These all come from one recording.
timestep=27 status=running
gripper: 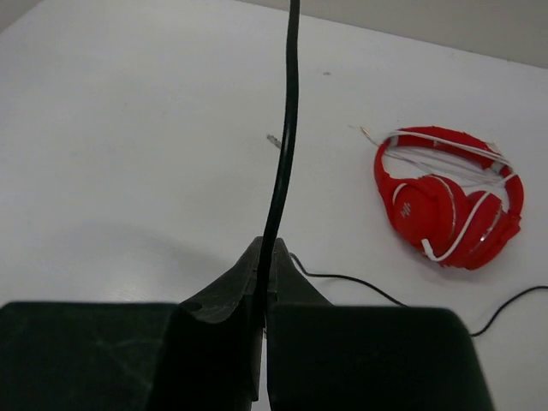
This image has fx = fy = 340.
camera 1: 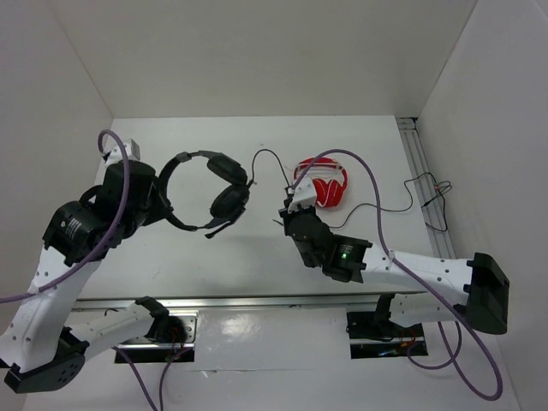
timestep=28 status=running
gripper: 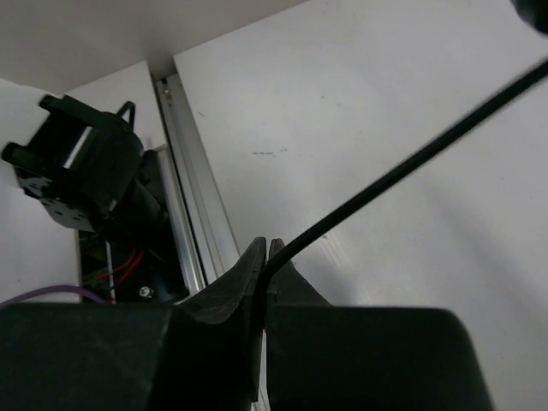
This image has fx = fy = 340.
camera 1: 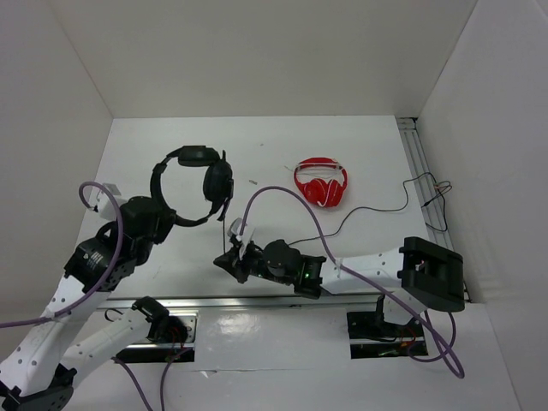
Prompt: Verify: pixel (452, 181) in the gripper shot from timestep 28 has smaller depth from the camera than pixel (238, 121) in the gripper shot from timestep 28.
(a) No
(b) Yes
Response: b

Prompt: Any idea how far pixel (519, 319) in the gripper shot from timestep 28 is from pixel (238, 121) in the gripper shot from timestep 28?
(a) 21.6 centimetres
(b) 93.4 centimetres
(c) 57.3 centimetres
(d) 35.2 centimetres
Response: d

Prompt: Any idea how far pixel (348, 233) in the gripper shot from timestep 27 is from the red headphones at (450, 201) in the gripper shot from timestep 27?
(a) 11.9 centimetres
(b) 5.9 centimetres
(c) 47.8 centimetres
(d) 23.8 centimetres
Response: a

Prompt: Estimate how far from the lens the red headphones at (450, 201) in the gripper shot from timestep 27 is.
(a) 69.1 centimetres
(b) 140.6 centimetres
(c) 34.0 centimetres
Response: c

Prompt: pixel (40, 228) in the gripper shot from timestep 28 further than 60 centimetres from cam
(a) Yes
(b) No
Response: b

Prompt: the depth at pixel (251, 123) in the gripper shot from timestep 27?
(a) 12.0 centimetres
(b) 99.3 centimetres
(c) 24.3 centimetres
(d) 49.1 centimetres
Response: d

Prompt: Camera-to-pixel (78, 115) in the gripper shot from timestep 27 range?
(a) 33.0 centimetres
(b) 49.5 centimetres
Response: b

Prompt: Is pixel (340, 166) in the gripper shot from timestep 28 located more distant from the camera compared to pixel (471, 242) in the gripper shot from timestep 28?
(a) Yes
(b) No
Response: a

